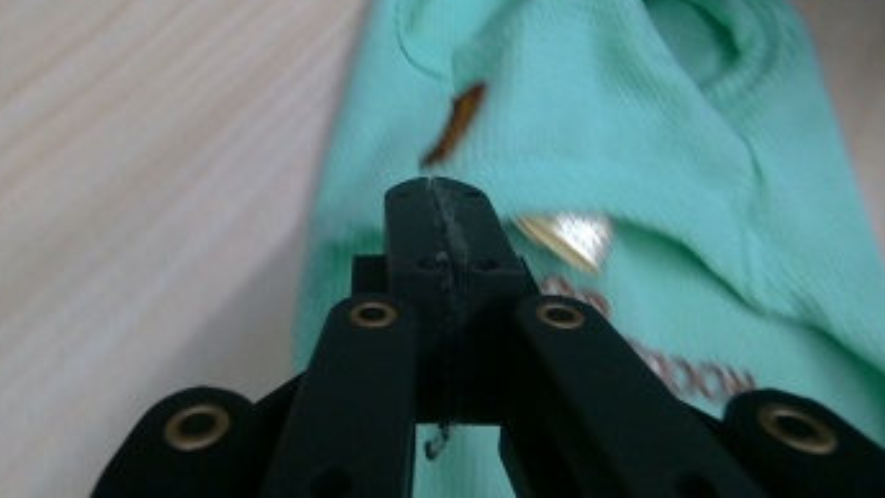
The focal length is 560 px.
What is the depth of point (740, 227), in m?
0.157
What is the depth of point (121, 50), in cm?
17.3
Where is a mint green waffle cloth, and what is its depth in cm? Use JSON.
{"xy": [655, 119], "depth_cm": 15.6}
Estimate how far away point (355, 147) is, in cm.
16.5
